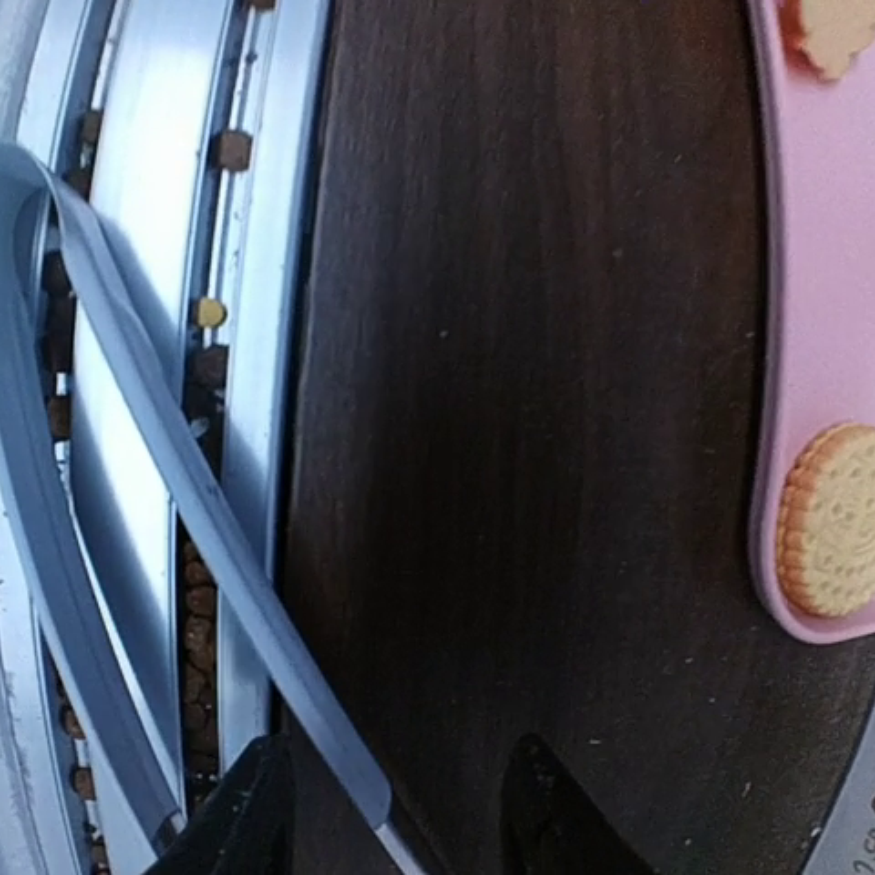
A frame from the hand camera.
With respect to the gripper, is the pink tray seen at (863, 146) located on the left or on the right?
Right.
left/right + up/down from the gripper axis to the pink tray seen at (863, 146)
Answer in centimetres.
Right: 12.8 centimetres / up: 11.0 centimetres.
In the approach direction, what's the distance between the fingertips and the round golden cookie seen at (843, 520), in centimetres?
About 4.0 centimetres.
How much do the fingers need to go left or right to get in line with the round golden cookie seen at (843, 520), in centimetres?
Right: 10.8 centimetres.
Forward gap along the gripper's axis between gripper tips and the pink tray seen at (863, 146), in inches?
About 3.2 inches.
